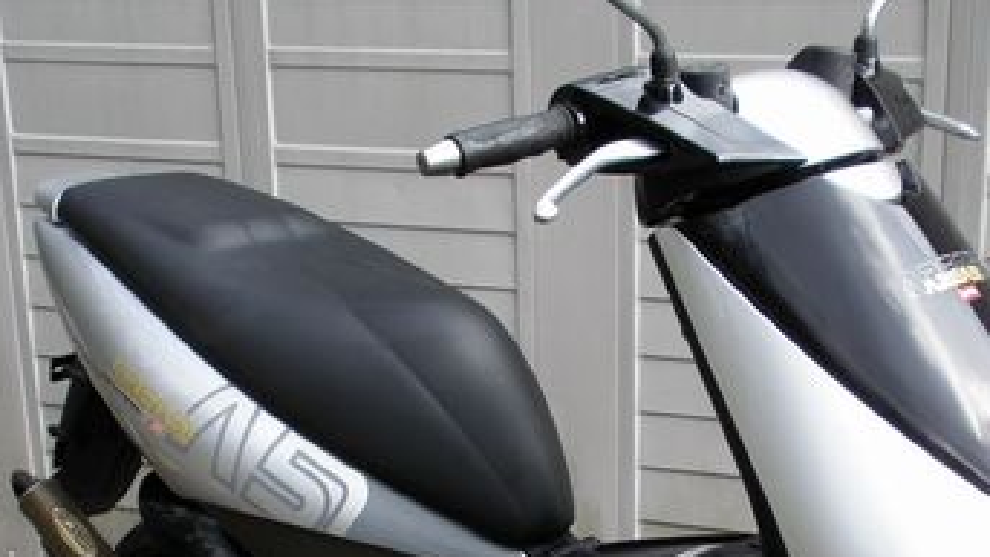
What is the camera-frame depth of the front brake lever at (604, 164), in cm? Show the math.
Edge pixels: (533, 218), (654, 146)
Actual size across the view ≈ 11.8 cm
Size in the image = √((654 − 533)² + (218 − 146)²) = 141 px
Focal length ≈ 1970 px
Depth = focal length × actual size ÷ size in the image = 1970 × 11.8 ÷ 141 = 164.9 cm
